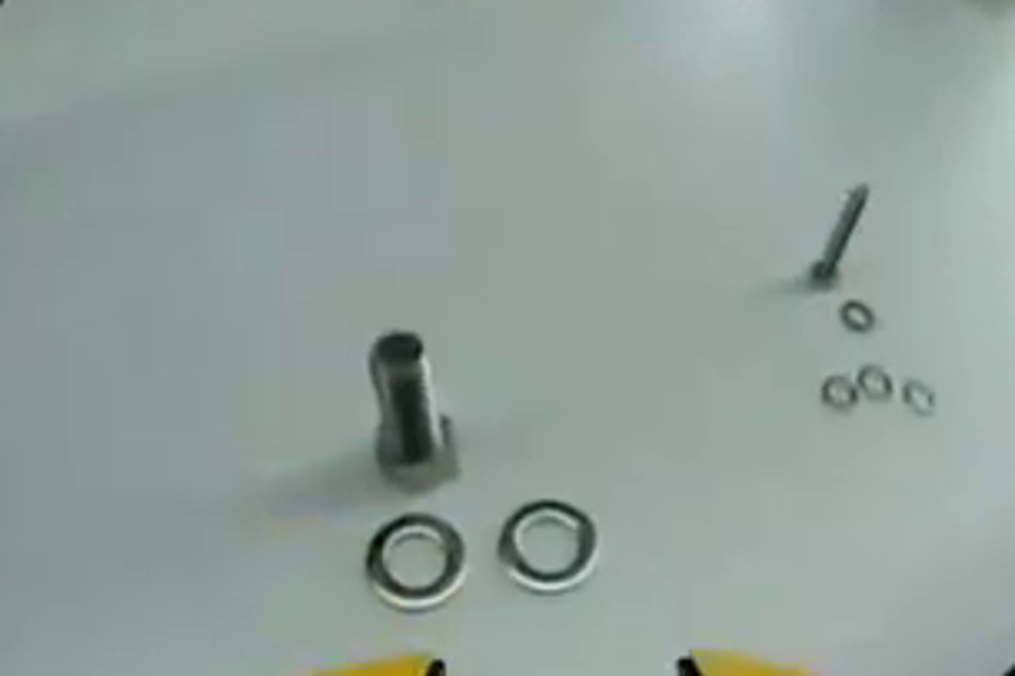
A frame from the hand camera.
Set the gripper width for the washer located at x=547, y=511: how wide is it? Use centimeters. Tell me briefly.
The breadth of the washer located at x=547, y=511 is about 3.4 cm.
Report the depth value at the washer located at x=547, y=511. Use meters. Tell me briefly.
The range from the camera to the washer located at x=547, y=511 is 0.251 m.
